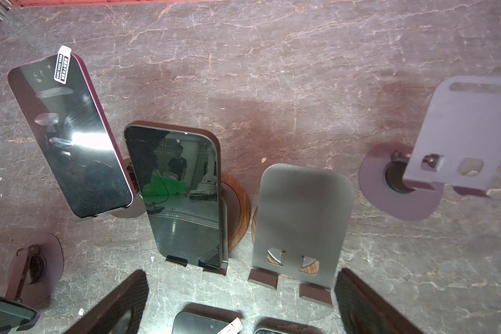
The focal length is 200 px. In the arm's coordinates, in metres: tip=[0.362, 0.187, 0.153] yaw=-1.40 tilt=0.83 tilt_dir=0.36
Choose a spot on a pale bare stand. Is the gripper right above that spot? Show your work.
Pale bare stand: at (464, 130)
Where the gripper would land: (256, 265)
Offset right in the picture ~ 0.166 m
Offset up in the picture ~ 0.092 m
Picture right, in the arm's axes = (cos(yaw), sin(yaw)) = (cos(-1.40), sin(-1.40)) = (0.170, -0.985)
Picture up, in the arm's axes = (-sin(yaw), cos(yaw)) = (0.985, 0.170)
Move = offset right * picture right + offset up * picture up = 0.166 * (0.170, -0.985) + 0.092 * (0.985, 0.170) = (0.119, -0.148) m
Target = tip + move = (0.362, 0.187) + (0.119, -0.148) = (0.481, 0.039) m
Length of the move = sqrt(0.119**2 + (-0.148)**2) = 0.190 m
Lined up (within 0.02 m)? 0.190 >= 0.02, so no
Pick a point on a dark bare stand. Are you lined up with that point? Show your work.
Dark bare stand: at (301, 218)
Where the gripper would land: (256, 265)
Offset right in the picture ~ 0.039 m
Offset up in the picture ~ 0.034 m
Picture right, in the arm's axes = (cos(yaw), sin(yaw)) = (cos(-1.40), sin(-1.40)) = (0.170, -0.985)
Picture up, in the arm's axes = (-sin(yaw), cos(yaw)) = (0.985, 0.170)
Move = offset right * picture right + offset up * picture up = 0.039 * (0.170, -0.985) + 0.034 * (0.985, 0.170) = (0.040, -0.033) m
Target = tip + move = (0.362, 0.187) + (0.040, -0.033) = (0.402, 0.154) m
Length of the move = sqrt(0.040**2 + (-0.033)**2) = 0.052 m
Lined up (within 0.02 m)? 0.052 >= 0.02, so no
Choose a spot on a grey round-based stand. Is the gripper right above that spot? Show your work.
Grey round-based stand: at (34, 266)
Where the gripper would land: (256, 265)
Offset right in the picture ~ -0.298 m
Offset up in the picture ~ -0.009 m
Picture right, in the arm's axes = (cos(yaw), sin(yaw)) = (cos(-1.40), sin(-1.40)) = (0.170, -0.985)
Picture up, in the arm's axes = (-sin(yaw), cos(yaw)) = (0.985, 0.170)
Move = offset right * picture right + offset up * picture up = -0.298 * (0.170, -0.985) + (-0.009) * (0.985, 0.170) = (-0.060, 0.292) m
Target = tip + move = (0.362, 0.187) + (-0.060, 0.292) = (0.302, 0.479) m
Length of the move = sqrt((-0.060)**2 + 0.292**2) = 0.298 m
Lined up (within 0.02 m)? 0.298 >= 0.02, so no
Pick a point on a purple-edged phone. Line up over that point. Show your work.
Purple-edged phone: at (68, 135)
Where the gripper would land: (256, 265)
Offset right in the picture ~ -0.175 m
Offset up in the picture ~ 0.110 m
Picture right, in the arm's axes = (cos(yaw), sin(yaw)) = (cos(-1.40), sin(-1.40)) = (0.170, -0.985)
Picture up, in the arm's axes = (-sin(yaw), cos(yaw)) = (0.985, 0.170)
Move = offset right * picture right + offset up * picture up = -0.175 * (0.170, -0.985) + 0.110 * (0.985, 0.170) = (0.079, 0.191) m
Target = tip + move = (0.362, 0.187) + (0.079, 0.191) = (0.441, 0.378) m
Length of the move = sqrt(0.079**2 + 0.191**2) = 0.207 m
Lined up before the move (within 0.02 m)? 0.207 >= 0.02, so no
